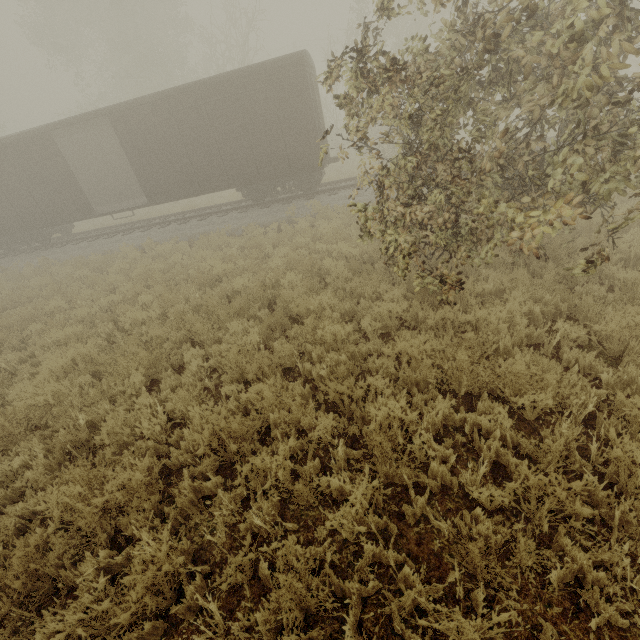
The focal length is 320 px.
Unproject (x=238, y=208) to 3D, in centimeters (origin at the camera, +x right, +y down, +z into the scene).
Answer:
(-379, -519, 1490)

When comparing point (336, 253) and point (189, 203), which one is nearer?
point (336, 253)

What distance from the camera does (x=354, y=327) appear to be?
20.6 feet

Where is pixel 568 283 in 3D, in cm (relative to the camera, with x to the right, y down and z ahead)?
(464, -68, 598)

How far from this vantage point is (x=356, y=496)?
3221 mm

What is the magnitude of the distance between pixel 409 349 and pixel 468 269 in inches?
128

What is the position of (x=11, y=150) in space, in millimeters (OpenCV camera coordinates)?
(-13015, -7151, 13500)

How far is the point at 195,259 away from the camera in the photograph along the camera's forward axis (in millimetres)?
10836

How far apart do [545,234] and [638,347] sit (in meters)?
3.68

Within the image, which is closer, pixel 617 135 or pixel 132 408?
pixel 617 135

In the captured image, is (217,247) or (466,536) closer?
(466,536)

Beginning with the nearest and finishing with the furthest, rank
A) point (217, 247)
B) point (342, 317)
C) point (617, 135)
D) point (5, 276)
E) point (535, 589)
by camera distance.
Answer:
point (535, 589) → point (617, 135) → point (342, 317) → point (217, 247) → point (5, 276)

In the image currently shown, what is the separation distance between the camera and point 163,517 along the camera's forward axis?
3.85 metres

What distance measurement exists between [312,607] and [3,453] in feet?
18.9

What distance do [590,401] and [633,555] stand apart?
1548 millimetres

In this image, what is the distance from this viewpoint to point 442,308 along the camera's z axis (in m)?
5.85

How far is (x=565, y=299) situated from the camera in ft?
17.0

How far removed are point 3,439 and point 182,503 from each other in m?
3.73

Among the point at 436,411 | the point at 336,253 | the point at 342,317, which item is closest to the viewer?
the point at 436,411

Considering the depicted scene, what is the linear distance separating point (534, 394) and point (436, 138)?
12.7 feet

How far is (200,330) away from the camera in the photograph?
6641 mm

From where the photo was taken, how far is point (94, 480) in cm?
410

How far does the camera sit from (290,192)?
13.9m
